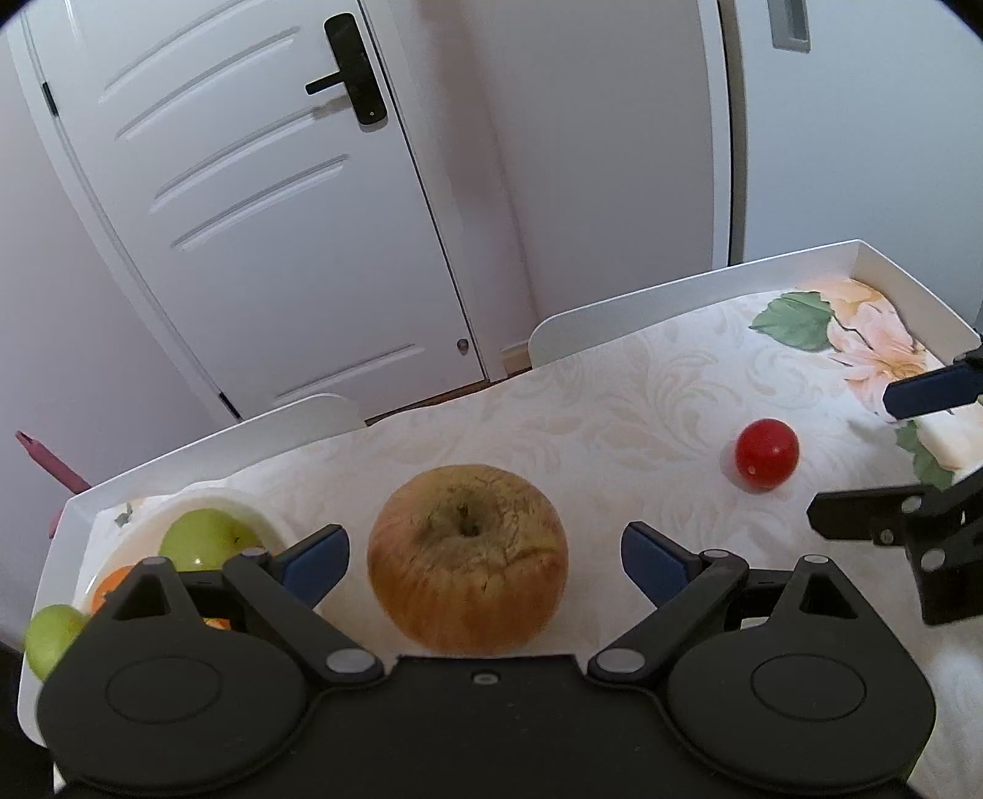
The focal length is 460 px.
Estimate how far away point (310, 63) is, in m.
0.69
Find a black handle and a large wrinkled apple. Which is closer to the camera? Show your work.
Black handle: pixel (346, 42), depth ≈ 66.3 cm
Large wrinkled apple: pixel (466, 544), depth ≈ 13.9 cm
Compare the depths: 13.9 < 66.3
Closer: large wrinkled apple
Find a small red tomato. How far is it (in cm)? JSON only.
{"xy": [766, 453], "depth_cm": 17.2}
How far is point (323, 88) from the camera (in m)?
0.71
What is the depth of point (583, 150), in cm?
48.7
